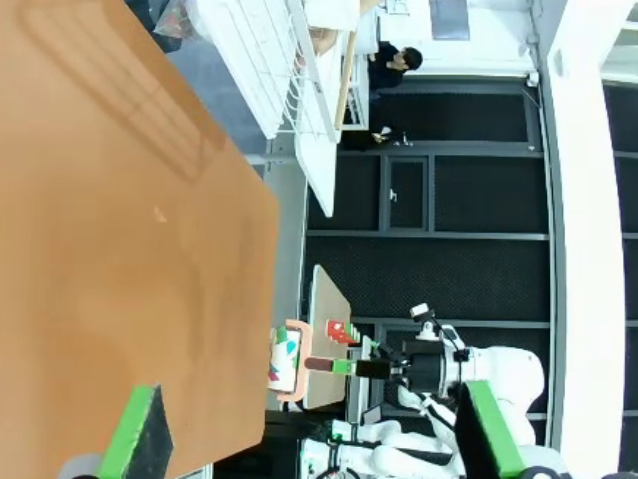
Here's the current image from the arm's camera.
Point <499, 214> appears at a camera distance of 3.324 metres.
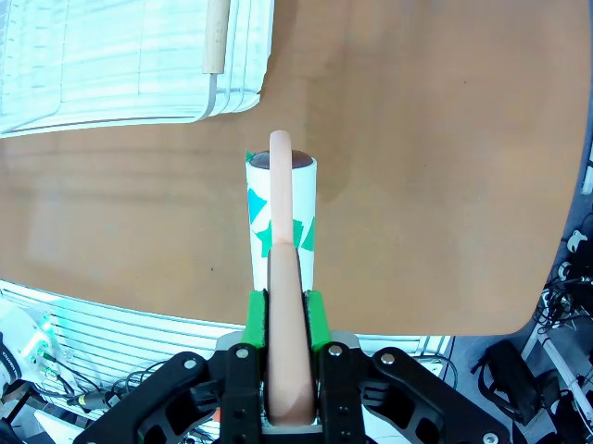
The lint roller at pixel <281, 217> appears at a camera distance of 0.166 metres.
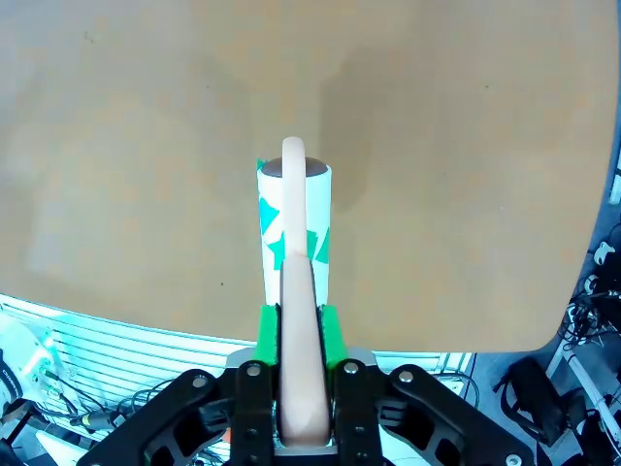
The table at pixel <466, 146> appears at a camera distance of 0.322 metres.
